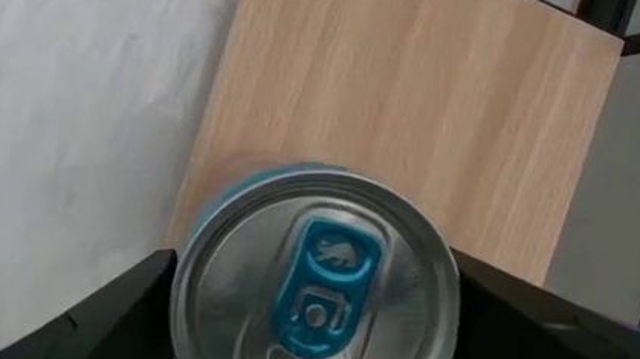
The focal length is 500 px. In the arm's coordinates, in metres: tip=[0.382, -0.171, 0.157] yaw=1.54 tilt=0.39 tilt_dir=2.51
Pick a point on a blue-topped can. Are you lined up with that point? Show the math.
Blue-topped can: at (316, 309)
Going straight down, the gripper lands at: (300, 279)
Gap right in the picture ≈ -0.003 m
Gap up in the picture ≈ -0.001 m
Picture right, in the arm's axes = (cos(yaw), sin(yaw)) = (cos(1.54), sin(1.54)) = (0.031, 1.000)
Picture up, in the arm's axes = (-sin(yaw), cos(yaw)) = (-1.000, 0.031)
Move = gap right × picture right + gap up × picture up = -0.003 × (0.031, 1.000) + (-0.001) × (-1.000, 0.031) = (0.001, -0.003) m
Goal = tip + move = (0.382, -0.171) + (0.001, -0.003) = (0.383, -0.174) m
Length of the move = √(0.001² + (-0.003)²) = 0.003 m
Lined up (within 0.02 m)? 0.003 < 0.02, so yes
